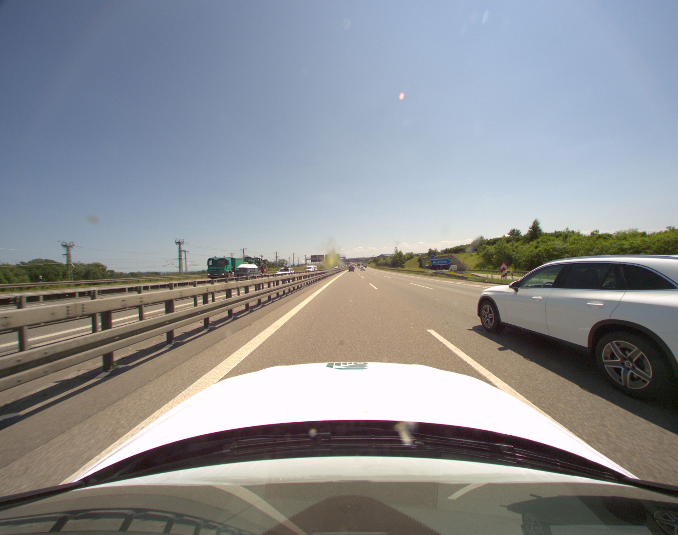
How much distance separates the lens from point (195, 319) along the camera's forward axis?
5317 mm

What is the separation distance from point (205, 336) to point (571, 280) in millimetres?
7021

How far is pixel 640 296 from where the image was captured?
9.44ft

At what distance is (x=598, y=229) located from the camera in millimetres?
39463

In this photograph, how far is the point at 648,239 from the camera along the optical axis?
24647mm

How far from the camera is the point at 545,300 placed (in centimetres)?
417

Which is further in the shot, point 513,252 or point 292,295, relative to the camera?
point 513,252

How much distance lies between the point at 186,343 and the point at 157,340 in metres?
0.91

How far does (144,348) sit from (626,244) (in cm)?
3918

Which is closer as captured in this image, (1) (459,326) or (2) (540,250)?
(1) (459,326)

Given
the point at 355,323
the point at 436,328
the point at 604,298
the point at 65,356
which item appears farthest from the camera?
the point at 355,323

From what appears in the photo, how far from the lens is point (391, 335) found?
563 centimetres

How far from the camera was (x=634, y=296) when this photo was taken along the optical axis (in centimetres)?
293

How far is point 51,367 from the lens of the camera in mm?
2765

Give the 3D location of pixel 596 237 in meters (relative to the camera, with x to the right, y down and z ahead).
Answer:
(36.65, -4.13, 36.76)

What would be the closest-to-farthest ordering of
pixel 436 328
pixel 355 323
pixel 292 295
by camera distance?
pixel 436 328 → pixel 355 323 → pixel 292 295

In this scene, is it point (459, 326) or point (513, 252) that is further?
point (513, 252)

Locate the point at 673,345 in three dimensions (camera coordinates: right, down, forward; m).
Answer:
(3.27, 0.78, 2.51)

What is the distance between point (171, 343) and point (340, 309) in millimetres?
5252

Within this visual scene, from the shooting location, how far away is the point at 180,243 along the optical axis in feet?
244

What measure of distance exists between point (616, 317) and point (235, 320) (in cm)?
784

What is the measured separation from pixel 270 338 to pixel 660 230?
42.3 meters

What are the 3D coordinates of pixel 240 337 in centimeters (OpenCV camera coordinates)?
(-229, 156, 563)
